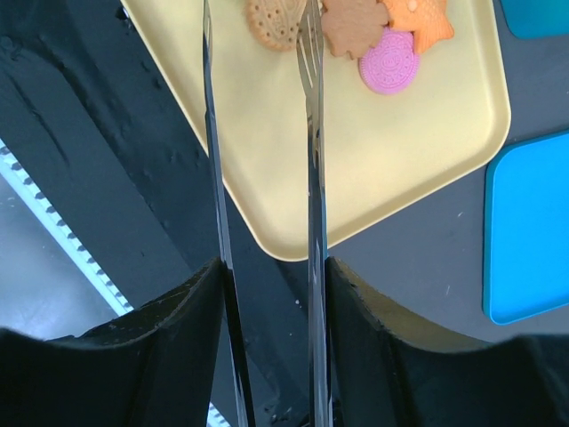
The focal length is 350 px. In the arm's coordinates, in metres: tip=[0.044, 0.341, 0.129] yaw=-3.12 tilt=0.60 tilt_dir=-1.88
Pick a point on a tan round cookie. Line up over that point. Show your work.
Tan round cookie: pixel (273, 20)
Spot straight below the gripper: (243, 197)
Error right in the image ≈ 0.018 m
Error up in the image ≈ 0.114 m
Image right, in the arm's axes = (cos(yaw), sin(yaw)) = (cos(-3.12), sin(-3.12)) = (-1.000, -0.022)
Image up, in the arm's axes = (-sin(yaw), cos(yaw)) = (0.022, -1.000)
Move = error right × image right + error up × image up = 0.018 × (-1.000, -0.022) + 0.114 × (0.022, -1.000) = (-0.015, -0.114) m
New position = tip + move = (0.044, 0.341) + (-0.015, -0.114) = (0.029, 0.227) m
Length of the move = √((-0.015)² + (-0.114)²) = 0.115 m
Lined up to begin with (within 0.02 m)? 0.115 ≥ 0.02, so no
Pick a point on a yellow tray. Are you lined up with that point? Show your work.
Yellow tray: pixel (397, 147)
Spot straight below the gripper: (243, 197)
Error right in the image ≈ 0.121 m
Error up in the image ≈ 0.034 m
Image right, in the arm's axes = (cos(yaw), sin(yaw)) = (cos(-3.12), sin(-3.12)) = (-1.000, -0.022)
Image up, in the arm's axes = (-sin(yaw), cos(yaw)) = (0.022, -1.000)
Move = error right × image right + error up × image up = 0.121 × (-1.000, -0.022) + 0.034 × (0.022, -1.000) = (-0.120, -0.037) m
New position = tip + move = (0.044, 0.341) + (-0.120, -0.037) = (-0.076, 0.304) m
Length of the move = √((-0.120)² + (-0.037)²) = 0.126 m
Lined up (within 0.02 m)? 0.126 ≥ 0.02, so no
